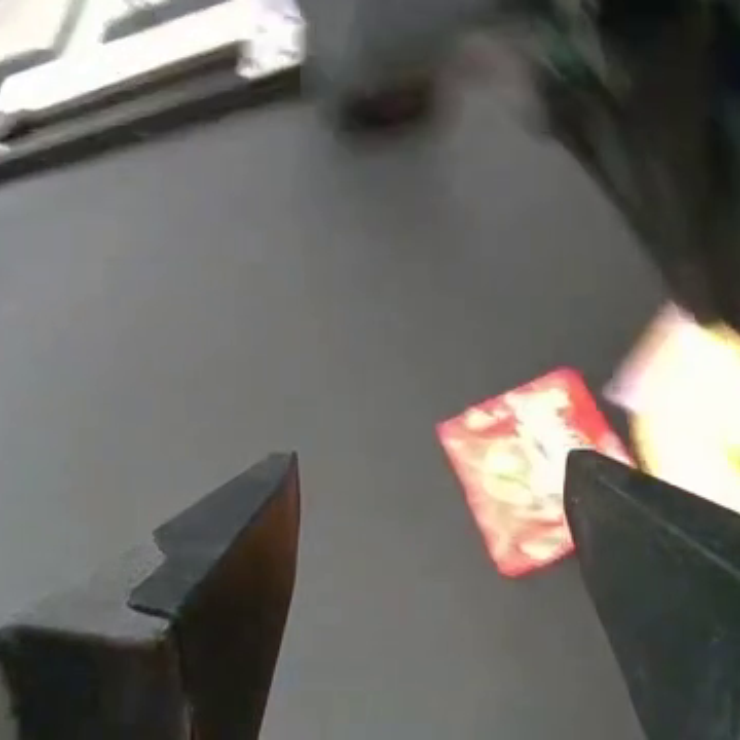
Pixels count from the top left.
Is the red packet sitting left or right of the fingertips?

Right

